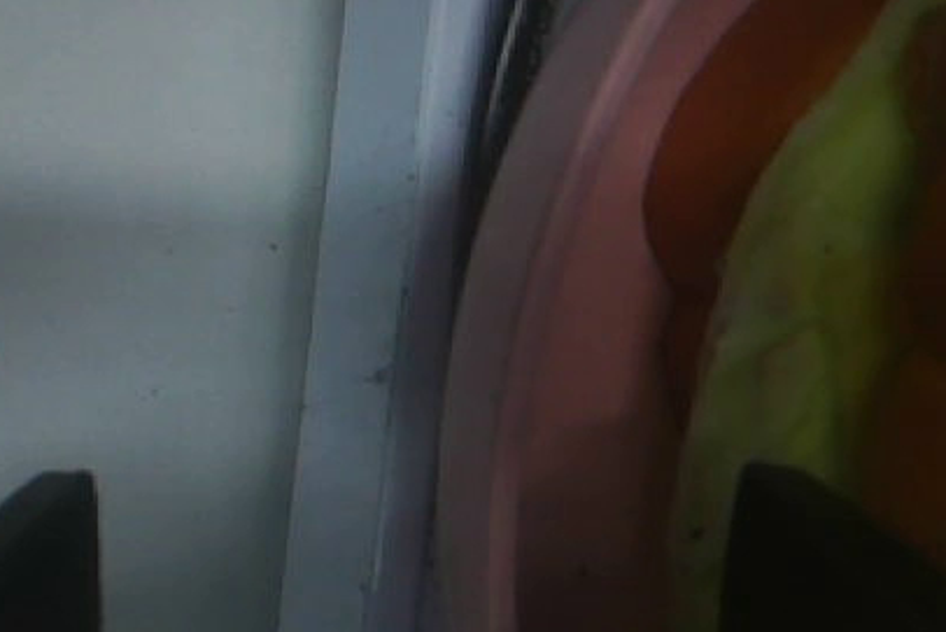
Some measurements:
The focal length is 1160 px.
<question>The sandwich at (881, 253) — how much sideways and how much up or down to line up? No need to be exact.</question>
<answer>2 inches to the right; 1 inch up</answer>
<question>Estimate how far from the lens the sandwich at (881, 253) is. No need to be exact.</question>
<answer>Around 6 inches</answer>
